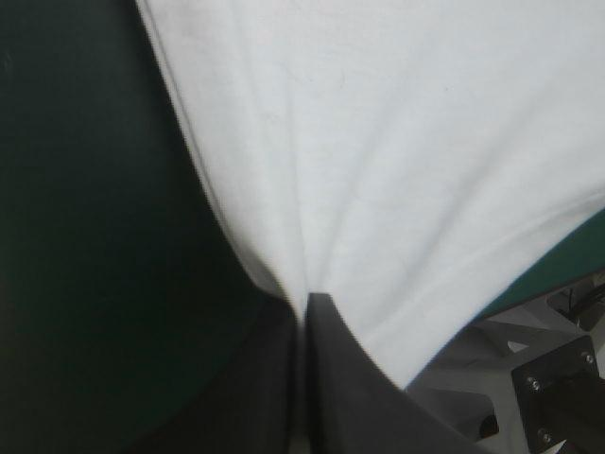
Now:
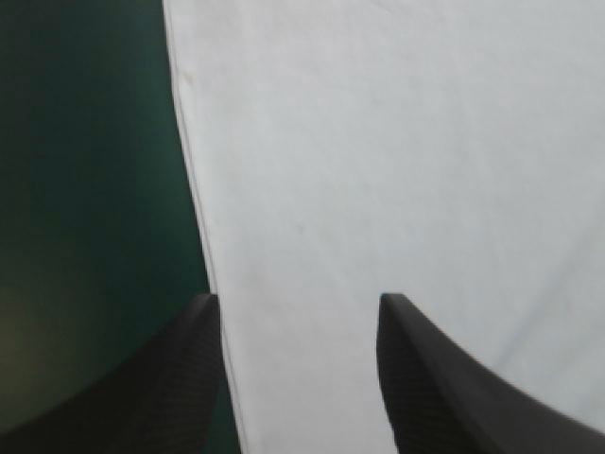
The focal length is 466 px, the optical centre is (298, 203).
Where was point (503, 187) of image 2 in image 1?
out of view
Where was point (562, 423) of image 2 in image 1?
on the gripper
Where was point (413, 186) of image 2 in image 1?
out of view
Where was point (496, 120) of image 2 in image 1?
out of view
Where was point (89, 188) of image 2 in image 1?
out of view
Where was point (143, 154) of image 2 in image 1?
out of view
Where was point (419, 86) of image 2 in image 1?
out of view
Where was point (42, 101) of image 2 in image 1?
out of view
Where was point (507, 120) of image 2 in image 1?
out of view
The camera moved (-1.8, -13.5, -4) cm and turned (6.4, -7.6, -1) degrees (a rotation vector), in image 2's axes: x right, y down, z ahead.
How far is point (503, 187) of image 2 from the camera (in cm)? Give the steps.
Same point in image 1: out of view, so can't triangulate
Depth ≈ 26.9 cm
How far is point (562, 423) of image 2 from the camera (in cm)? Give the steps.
Same point in image 1: it moves with the camera, so can't triangulate
Depth ≈ 6.6 cm
